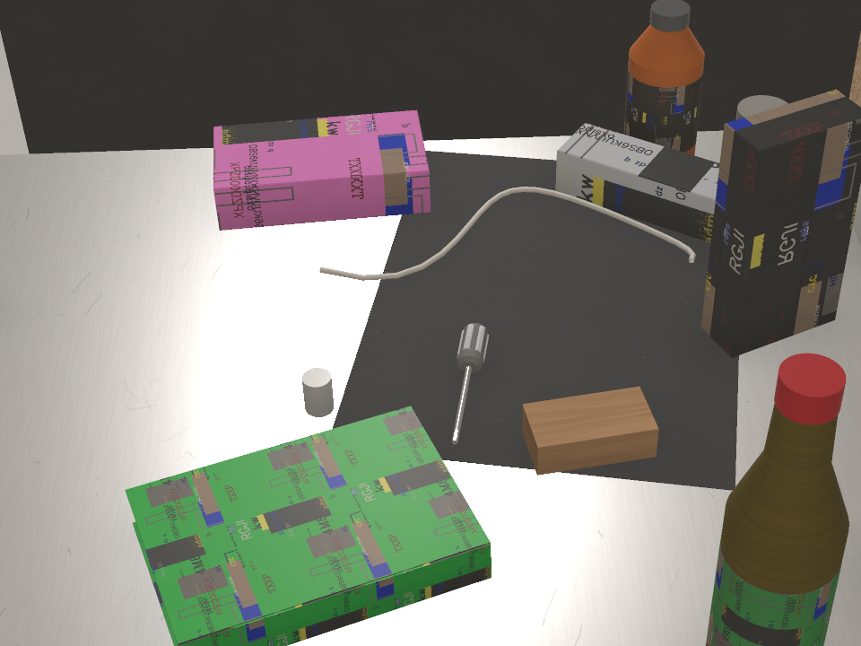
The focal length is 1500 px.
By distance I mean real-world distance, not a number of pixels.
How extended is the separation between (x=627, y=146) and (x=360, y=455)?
381 mm

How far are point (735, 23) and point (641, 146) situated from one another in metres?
0.46

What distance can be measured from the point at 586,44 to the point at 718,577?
0.92 metres

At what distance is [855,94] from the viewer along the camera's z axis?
271.3cm

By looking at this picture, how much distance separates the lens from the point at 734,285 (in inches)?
39.54

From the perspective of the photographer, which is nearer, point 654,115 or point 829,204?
point 829,204

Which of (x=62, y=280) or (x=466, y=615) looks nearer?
(x=466, y=615)

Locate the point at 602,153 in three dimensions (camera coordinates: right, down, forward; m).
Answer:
(0.133, -0.131, 1.166)

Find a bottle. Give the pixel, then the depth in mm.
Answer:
(786, 520), 709 mm

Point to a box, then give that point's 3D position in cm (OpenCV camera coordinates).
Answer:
(319,170), at (-8.6, -11.8, 116.1)

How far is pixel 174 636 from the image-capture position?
0.86m

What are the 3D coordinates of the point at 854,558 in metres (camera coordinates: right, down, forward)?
(0.253, 0.141, 0.896)

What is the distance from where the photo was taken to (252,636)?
841 millimetres

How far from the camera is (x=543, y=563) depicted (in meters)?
0.90

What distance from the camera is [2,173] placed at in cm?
124.2

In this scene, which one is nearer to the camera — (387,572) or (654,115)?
(387,572)

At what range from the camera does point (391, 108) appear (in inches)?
63.87

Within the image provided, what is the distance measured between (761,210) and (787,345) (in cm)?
12.8

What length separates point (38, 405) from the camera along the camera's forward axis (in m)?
1.02
